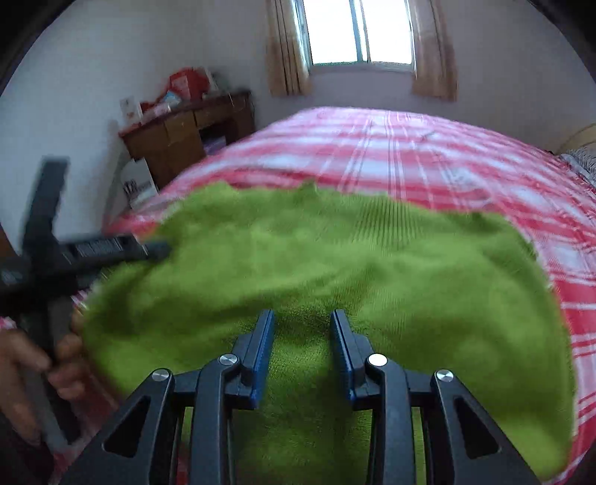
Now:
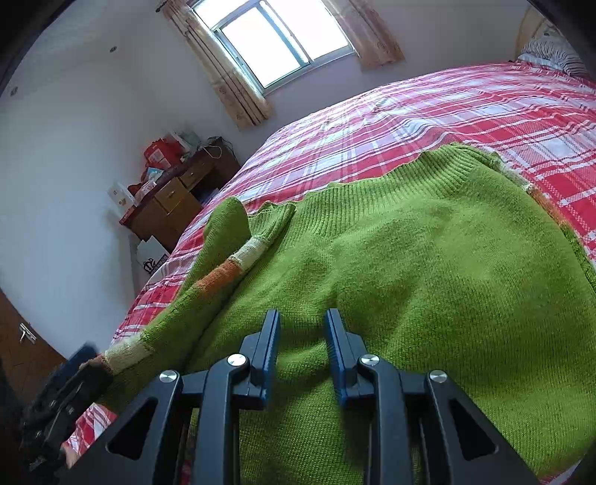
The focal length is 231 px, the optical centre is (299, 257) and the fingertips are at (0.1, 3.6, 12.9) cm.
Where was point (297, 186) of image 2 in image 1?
[341, 177]
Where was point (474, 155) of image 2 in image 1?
[518, 236]
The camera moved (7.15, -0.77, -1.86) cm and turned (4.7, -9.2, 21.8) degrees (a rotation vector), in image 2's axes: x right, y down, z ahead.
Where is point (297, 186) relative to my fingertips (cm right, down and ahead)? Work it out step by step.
In image 1: (341, 177)
Lens distortion: small
Corrected for the turn = (341, 177) rotated by (-4.7, 9.2, -21.8) degrees = (348, 178)
Disparity in x = 348 - 297 = 51 px
Pixels from centre = 348 - 299 = 49 px
Depth = (focal length * move right - pixels from centre * move ahead) / disparity = (231 * 7.15 - 49 * (-1.86)) / 51 = (1651.65 - (-91.14)) / 51 = 1742.79 / 51 = 34.2 cm
Right of the camera ≈ -0.2 cm
Down from the camera ≈ -10.8 cm
From the fingertips = (right, down, depth) - fingertips = (-0.2, -10.8, 34.2) - (0.1, 3.6, 12.9) = (-0.3, -14.4, 21.3) cm
Between the fingers? no
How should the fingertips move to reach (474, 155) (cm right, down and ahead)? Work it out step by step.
In image 1: (518, 236)
Lens distortion: too large to triangulate
Depth ≈ 13.8 cm
Right of the camera ≈ 14.9 cm
Down from the camera ≈ -8.6 cm
From the fingertips = (right, down, depth) - fingertips = (14.9, -8.6, 13.8) - (0.1, 3.6, 12.9) = (14.8, -12.2, 0.9) cm
Between the fingers? no
